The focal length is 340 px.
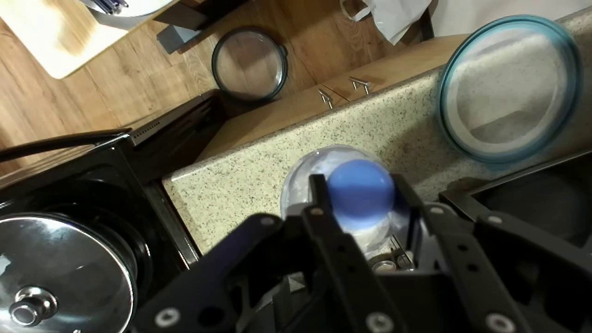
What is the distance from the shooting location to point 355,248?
98 mm

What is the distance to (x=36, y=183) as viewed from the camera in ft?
1.780

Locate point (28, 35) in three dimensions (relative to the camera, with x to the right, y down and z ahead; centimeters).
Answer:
(-47.3, -23.1, 59.5)

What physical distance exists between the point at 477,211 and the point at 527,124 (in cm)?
24.9

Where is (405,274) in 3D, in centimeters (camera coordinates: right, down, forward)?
(3.1, 3.1, 9.7)

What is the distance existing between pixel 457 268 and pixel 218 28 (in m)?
1.398

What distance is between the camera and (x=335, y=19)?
1.322m

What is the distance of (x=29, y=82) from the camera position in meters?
1.365

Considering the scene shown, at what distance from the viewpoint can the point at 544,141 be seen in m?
0.637

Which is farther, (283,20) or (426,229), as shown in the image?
(283,20)

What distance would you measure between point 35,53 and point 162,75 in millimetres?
782

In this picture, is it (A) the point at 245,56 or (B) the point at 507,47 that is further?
(A) the point at 245,56

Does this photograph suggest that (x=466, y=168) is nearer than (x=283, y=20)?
Yes

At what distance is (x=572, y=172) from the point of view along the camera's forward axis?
1.931 ft

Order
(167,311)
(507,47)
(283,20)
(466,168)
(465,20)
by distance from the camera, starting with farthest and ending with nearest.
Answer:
(283,20) > (465,20) > (466,168) > (507,47) > (167,311)

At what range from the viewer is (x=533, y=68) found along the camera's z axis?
598 millimetres

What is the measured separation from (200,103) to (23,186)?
24.45 inches

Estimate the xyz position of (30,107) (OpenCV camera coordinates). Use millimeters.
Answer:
(-1099, -245, 1395)

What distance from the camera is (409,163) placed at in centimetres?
64.1

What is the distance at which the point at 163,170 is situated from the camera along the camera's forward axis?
650 mm

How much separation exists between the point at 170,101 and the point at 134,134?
2.803 ft

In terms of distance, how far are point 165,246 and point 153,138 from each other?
0.214m

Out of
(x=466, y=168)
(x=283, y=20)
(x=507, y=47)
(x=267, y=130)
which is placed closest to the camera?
(x=507, y=47)
